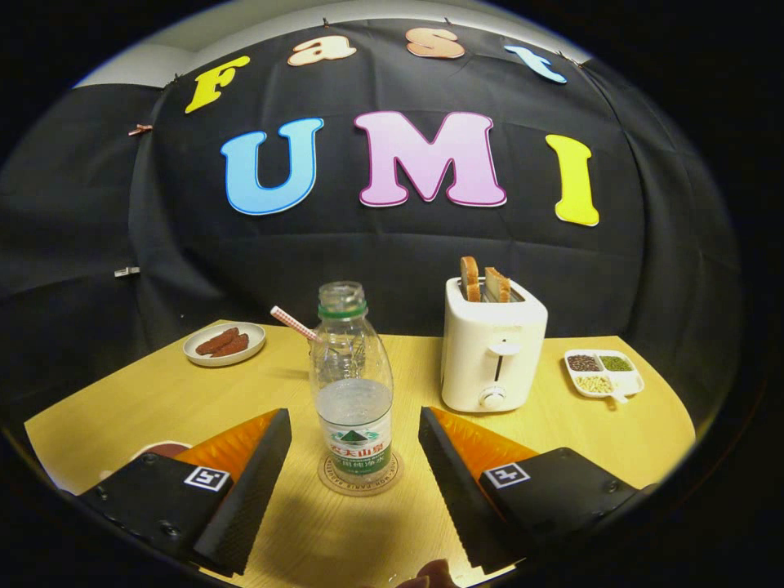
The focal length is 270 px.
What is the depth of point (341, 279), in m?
0.651
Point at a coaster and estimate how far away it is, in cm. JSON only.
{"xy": [376, 487], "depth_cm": 18.3}
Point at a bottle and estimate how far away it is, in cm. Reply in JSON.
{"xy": [351, 374], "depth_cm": 14.8}
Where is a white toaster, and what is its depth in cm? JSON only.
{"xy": [492, 329], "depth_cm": 25.1}
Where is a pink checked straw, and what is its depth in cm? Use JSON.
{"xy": [278, 313], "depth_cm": 33.8}
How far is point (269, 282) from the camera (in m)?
0.709
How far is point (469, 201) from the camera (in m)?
0.515
